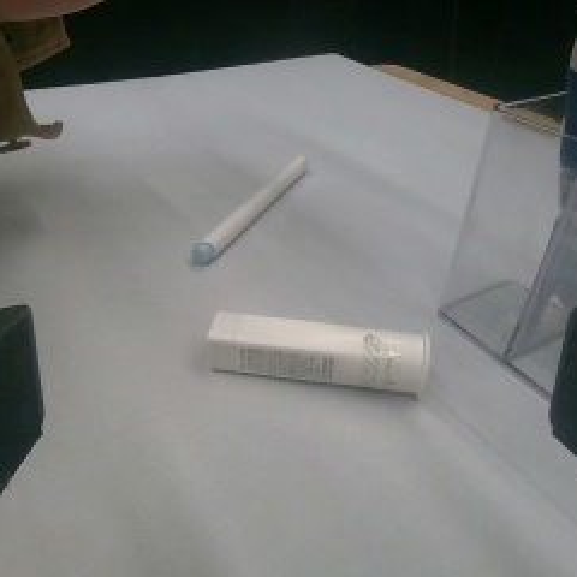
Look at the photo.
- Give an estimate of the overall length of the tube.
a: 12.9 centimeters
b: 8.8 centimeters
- b
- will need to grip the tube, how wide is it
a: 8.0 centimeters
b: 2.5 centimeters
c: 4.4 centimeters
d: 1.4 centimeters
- b
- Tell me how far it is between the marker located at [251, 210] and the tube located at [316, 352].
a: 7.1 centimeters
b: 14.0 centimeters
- b
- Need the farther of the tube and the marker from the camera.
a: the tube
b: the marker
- b
